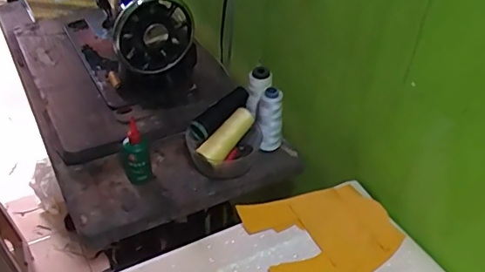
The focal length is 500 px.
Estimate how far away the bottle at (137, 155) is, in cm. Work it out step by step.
Opposite edges: (130, 118), (140, 184)
Real size ≈ 10.5 cm
Size in the image = √((140 − 130)² + (184 − 118)²) = 67 px
Depth = focal length × real size ÷ size in the image = 500 × 10.5 ÷ 67 = 78.4 cm
